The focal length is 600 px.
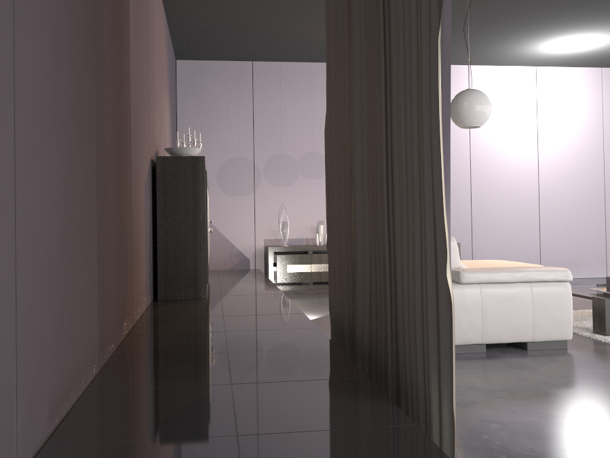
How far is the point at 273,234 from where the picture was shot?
796cm

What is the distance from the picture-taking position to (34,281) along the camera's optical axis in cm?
151

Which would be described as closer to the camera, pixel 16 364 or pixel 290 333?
pixel 16 364

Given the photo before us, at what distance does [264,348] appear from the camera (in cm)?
273

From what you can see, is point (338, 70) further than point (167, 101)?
No

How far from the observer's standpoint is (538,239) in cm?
853

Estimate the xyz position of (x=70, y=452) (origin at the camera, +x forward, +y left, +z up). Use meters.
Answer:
(1.51, 0.59, -0.56)

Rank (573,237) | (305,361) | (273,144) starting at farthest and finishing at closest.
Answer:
(573,237)
(273,144)
(305,361)

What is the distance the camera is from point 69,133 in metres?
1.89

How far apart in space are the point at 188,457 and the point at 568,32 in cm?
700

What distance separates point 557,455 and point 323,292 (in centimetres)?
519

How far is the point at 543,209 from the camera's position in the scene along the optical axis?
8533 mm

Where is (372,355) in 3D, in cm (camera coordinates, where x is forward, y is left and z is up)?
(272, -30, -57)

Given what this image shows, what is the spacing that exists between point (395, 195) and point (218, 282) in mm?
3642

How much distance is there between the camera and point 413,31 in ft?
6.85

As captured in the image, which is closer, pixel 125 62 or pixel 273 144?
pixel 125 62

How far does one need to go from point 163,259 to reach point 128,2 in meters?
1.90

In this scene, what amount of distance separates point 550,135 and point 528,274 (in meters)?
5.25

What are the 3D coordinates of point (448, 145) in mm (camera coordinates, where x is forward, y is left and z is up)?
(2268, -538, 314)

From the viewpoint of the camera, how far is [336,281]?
3.48 metres

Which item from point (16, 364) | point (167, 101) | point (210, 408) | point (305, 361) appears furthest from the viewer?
point (167, 101)

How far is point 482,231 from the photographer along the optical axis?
27.6 ft

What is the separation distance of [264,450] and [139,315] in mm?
2311
